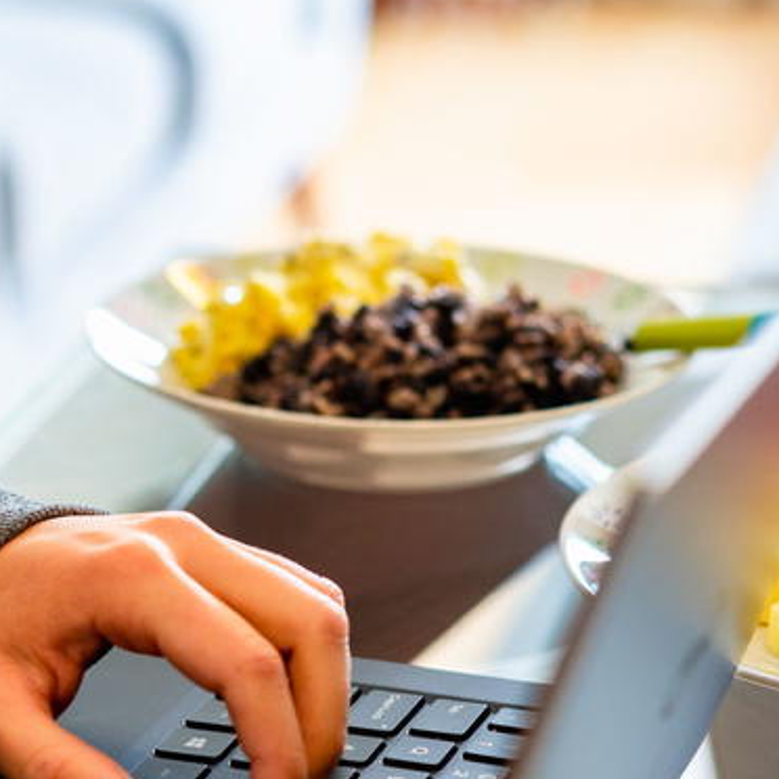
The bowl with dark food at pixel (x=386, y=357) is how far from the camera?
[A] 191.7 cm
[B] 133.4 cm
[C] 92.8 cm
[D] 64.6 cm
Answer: [B]
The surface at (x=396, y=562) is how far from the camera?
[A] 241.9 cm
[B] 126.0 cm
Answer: [B]
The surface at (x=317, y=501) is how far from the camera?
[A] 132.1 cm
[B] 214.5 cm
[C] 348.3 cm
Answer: [A]
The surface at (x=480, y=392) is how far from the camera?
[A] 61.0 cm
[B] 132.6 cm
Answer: [B]
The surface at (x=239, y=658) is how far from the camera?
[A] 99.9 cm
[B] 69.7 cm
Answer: [A]
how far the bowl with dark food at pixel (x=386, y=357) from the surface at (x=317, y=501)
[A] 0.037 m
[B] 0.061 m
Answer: [B]
